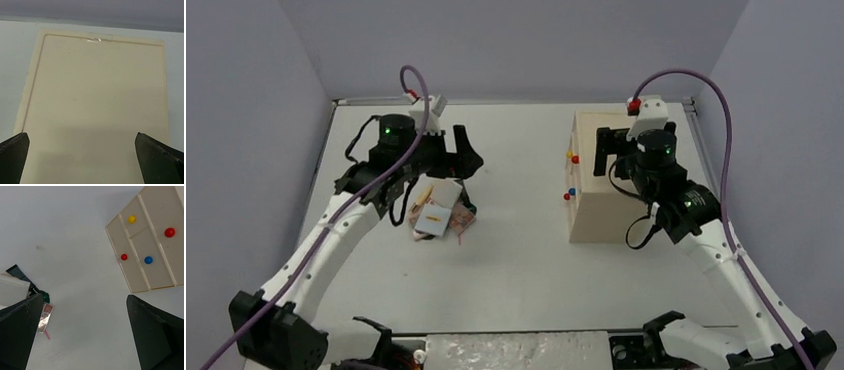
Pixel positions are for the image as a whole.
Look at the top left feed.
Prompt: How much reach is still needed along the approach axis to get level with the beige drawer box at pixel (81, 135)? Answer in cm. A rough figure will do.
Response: 3

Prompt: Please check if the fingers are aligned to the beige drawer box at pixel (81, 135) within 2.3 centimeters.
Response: No.

